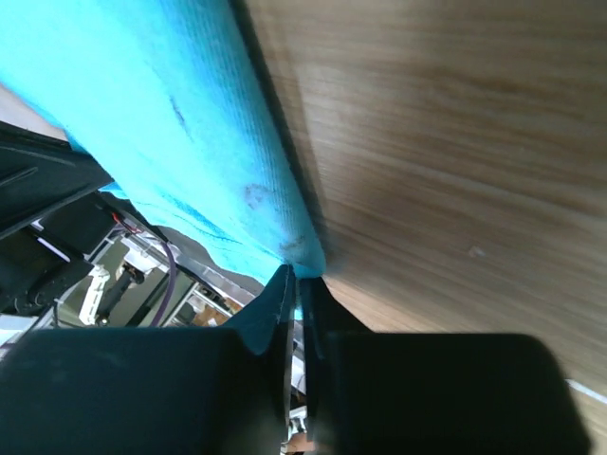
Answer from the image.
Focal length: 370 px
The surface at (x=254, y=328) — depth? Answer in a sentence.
The surface at (x=254, y=328) has a depth from the camera of 82mm.

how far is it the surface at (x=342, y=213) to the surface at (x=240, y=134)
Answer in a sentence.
As the crow flies, the surface at (x=342, y=213) to the surface at (x=240, y=134) is 31mm.

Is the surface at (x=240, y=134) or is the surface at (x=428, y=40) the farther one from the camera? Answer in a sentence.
Measured from the camera, the farther of the surface at (x=240, y=134) and the surface at (x=428, y=40) is the surface at (x=240, y=134).

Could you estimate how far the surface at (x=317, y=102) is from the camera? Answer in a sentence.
The distance between the lens and the surface at (x=317, y=102) is 58mm.

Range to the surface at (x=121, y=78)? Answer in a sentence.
The picture puts the surface at (x=121, y=78) at a depth of 84mm.

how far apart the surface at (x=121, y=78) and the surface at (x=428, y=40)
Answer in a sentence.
The direct distance between the surface at (x=121, y=78) and the surface at (x=428, y=40) works out to 73mm.

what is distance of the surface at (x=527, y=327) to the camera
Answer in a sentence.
Judging by eye, the surface at (x=527, y=327) is 83mm from the camera.

